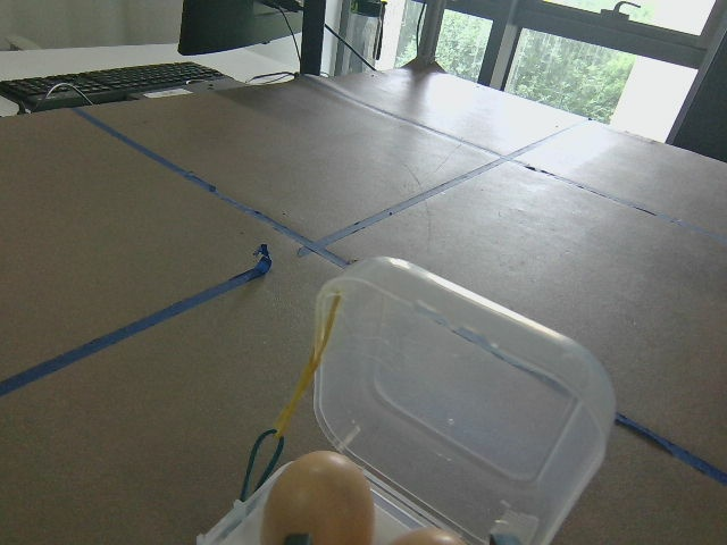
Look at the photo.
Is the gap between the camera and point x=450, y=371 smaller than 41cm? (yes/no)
Yes

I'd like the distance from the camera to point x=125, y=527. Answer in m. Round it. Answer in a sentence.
From the lens, point x=125, y=527 is about 0.23m away.

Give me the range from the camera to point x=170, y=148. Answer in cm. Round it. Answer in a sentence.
The estimated depth of point x=170, y=148 from the camera is 59cm.

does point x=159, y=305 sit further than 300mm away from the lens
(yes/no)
Yes

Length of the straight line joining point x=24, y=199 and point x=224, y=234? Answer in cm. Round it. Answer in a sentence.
The vector from point x=24, y=199 to point x=224, y=234 has a length of 17cm.

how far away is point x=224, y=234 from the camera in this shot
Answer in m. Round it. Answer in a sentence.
Point x=224, y=234 appears at a camera distance of 0.45m.

